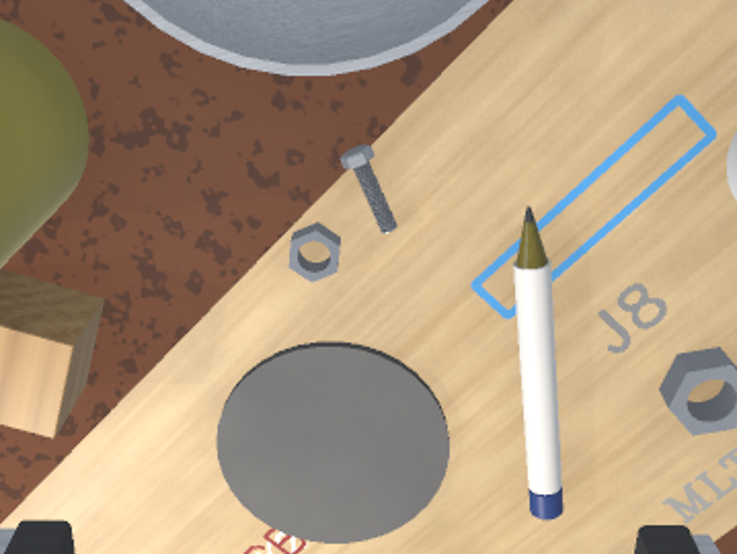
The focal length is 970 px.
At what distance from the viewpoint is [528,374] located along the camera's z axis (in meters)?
0.33

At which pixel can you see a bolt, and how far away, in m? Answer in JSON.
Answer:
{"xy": [370, 185], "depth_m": 0.308}

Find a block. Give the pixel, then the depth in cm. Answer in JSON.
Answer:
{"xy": [23, 353], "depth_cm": 30.1}

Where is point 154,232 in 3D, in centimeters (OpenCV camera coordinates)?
(-7.1, -1.5, 32.3)

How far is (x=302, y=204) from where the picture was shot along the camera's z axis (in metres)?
0.32

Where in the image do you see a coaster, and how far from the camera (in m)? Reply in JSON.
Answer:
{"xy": [333, 442], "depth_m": 0.349}

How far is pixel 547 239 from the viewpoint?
32.0 cm

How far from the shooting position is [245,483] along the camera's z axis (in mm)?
357

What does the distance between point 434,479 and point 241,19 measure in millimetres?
178

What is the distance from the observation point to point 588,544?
36.9cm

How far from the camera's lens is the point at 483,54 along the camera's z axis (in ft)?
0.98

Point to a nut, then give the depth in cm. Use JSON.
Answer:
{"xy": [308, 267], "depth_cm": 32.1}

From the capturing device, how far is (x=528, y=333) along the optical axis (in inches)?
12.66

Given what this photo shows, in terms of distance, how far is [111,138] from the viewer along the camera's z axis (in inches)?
12.24

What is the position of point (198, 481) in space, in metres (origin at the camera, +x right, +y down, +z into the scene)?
(-0.064, 0.077, 0.362)

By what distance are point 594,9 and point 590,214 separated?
6.5 cm

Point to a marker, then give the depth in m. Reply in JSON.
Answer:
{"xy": [538, 372], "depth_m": 0.326}
